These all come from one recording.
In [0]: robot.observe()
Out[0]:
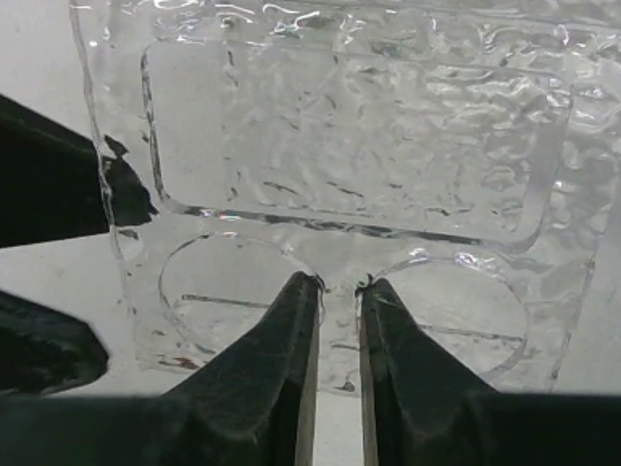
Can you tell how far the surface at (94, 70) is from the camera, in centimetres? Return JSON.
{"result_cm": 11.7}

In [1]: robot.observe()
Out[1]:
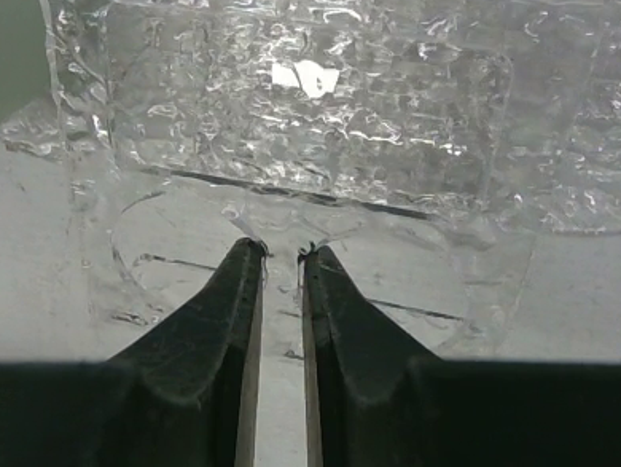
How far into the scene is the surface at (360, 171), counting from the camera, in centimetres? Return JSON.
{"result_cm": 20.8}

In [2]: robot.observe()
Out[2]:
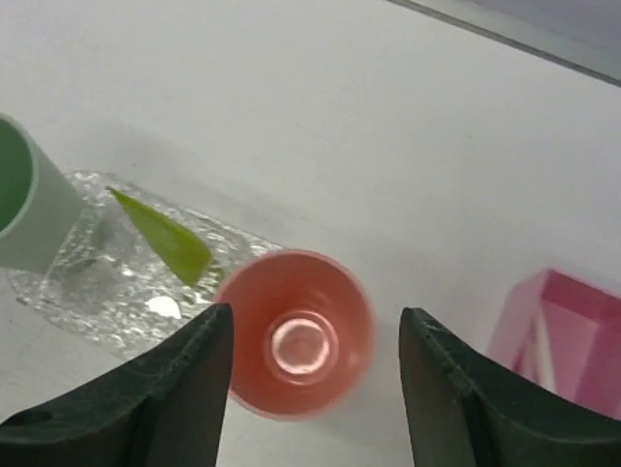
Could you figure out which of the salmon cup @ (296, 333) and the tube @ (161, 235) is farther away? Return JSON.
{"result": "salmon cup"}

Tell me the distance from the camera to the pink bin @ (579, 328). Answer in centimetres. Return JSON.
{"result_cm": 40.0}

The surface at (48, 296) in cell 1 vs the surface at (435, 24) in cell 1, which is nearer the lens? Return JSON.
{"result": "surface at (435, 24) in cell 1"}

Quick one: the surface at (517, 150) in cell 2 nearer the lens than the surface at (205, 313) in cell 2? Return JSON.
{"result": false}

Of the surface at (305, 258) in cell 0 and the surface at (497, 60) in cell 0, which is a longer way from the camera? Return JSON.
{"result": "surface at (305, 258) in cell 0"}

